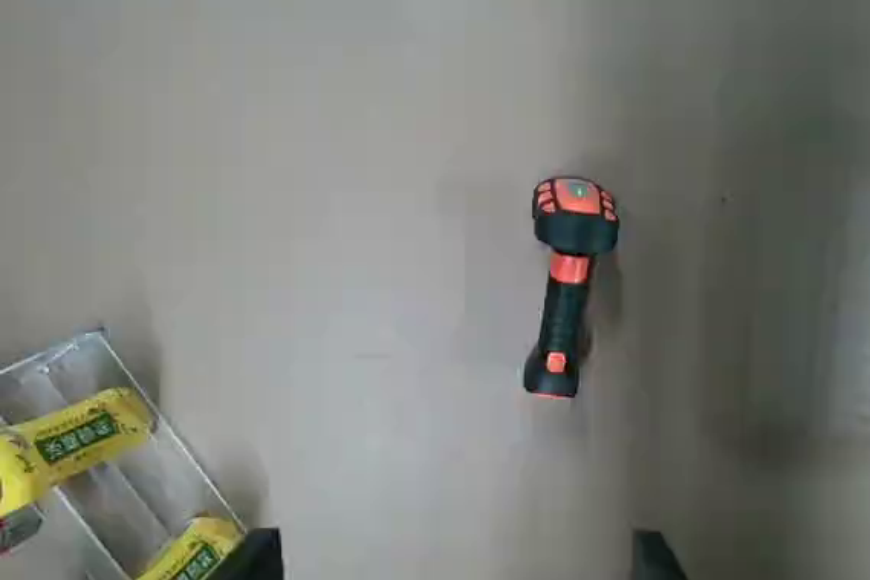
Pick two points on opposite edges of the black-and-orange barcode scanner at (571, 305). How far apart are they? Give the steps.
Physical span ≈ 19.4 cm
Endpoints: (567, 397), (577, 177)
Span in pixels = √((577 − 567)² + (397 − 177)²) = 220 px
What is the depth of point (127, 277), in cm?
57.5
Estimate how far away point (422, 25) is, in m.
0.536
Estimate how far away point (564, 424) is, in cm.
59.2
